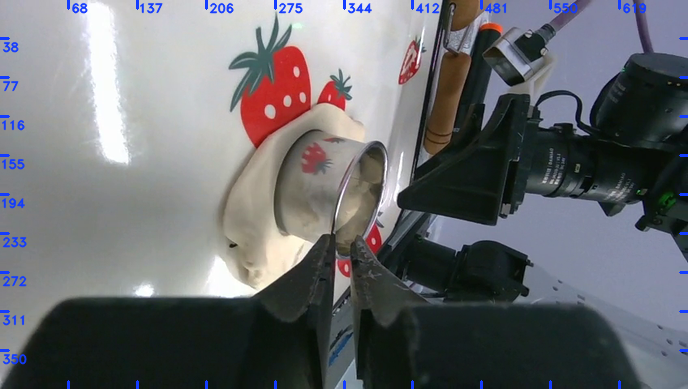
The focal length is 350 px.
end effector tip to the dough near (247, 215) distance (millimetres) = 40
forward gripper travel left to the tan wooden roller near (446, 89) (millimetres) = 246
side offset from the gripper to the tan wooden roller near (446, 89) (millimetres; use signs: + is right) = 109
